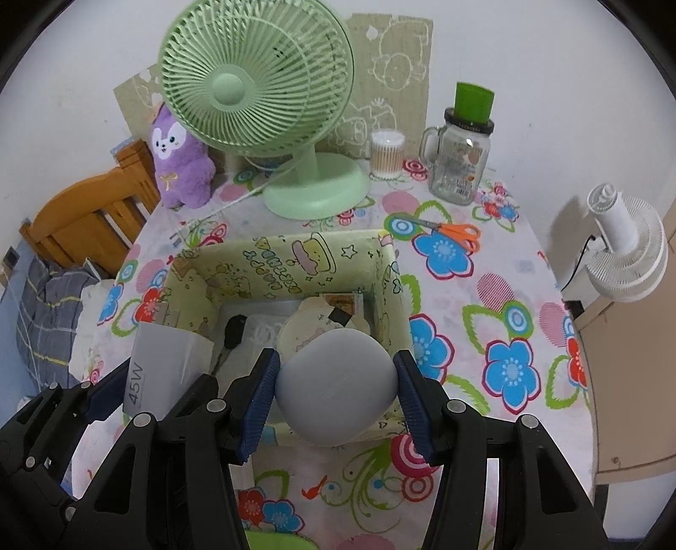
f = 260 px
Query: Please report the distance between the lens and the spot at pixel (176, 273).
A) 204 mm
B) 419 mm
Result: A
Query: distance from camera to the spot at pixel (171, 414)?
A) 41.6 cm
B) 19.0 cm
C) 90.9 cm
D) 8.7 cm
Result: D
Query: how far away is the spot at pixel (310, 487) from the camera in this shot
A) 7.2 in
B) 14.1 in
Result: A
